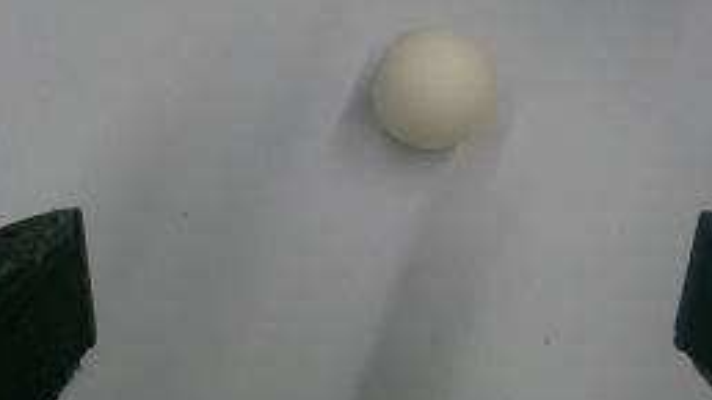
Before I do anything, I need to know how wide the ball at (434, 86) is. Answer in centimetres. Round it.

4 cm

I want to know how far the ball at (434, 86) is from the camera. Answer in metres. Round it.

0.19 m

